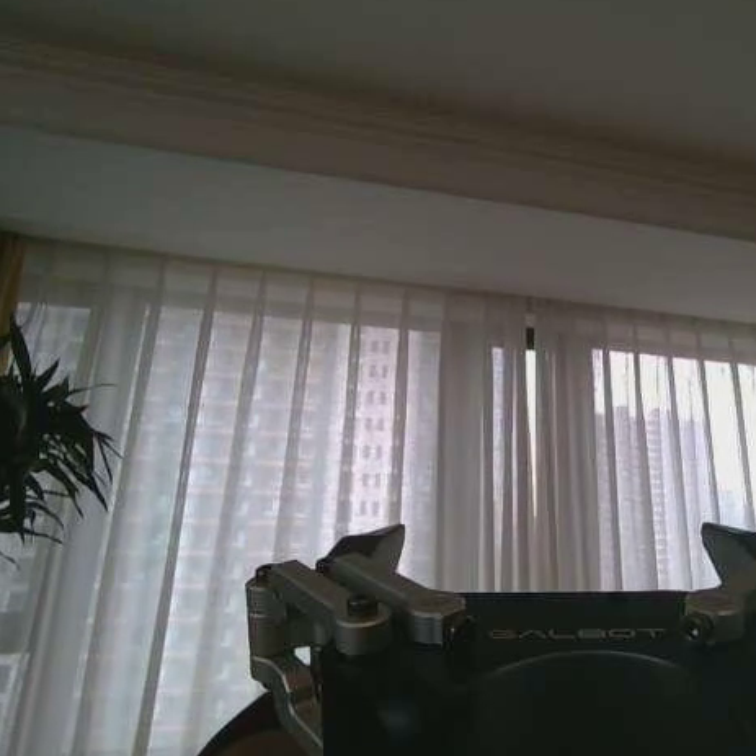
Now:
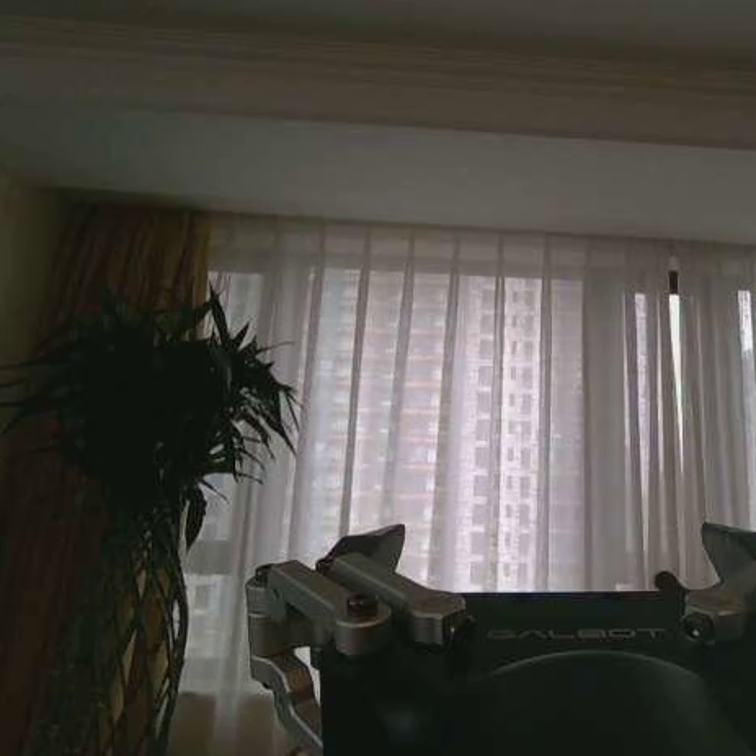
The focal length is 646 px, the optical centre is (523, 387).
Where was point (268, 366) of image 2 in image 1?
[81, 410]
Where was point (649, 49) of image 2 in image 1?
[505, 115]
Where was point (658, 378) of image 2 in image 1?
[514, 431]
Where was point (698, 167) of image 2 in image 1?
[550, 229]
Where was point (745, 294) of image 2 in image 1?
[598, 352]
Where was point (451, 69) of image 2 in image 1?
[306, 112]
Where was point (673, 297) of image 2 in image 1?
[529, 353]
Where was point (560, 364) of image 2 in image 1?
[416, 416]
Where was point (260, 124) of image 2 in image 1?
[87, 147]
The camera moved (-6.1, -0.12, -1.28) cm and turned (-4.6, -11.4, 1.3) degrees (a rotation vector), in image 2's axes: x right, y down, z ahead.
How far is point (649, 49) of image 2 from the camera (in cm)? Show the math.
Match in image 1: (505, 115)
Lens distortion: small
Without the rotation = (505, 115) rotated by (4.6, 11.4, -1.3) degrees = (629, 46)
Parallax in x = 629 - 649 = -20 px
Pixels from centre = 629 - 523 = 106 px
Depth = (focal length * move right - pixels from centre * move ahead) / parallax = (646 * (-6.1) - 106 * (-1.28)) / (-20) = (-3940.6 - (-135.68)) / (-20) = -3804.92 / (-20) = 190.2 cm
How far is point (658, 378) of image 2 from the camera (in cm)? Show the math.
Match in image 1: (514, 431)
Lens distortion: small
Without the rotation = (514, 431) rotated by (4.6, 11.4, -1.3) degrees = (644, 378)
Parallax in x = 644 - 658 = -14 px
Pixels from centre = 644 - 523 = 121 px
Depth = (focal length * move right - pixels from centre * move ahead) / parallax = (646 * (-6.1) - 121 * (-1.28)) / (-14) = (-3940.6 - (-154.88)) / (-14) = -3785.72 / (-14) = 270.4 cm
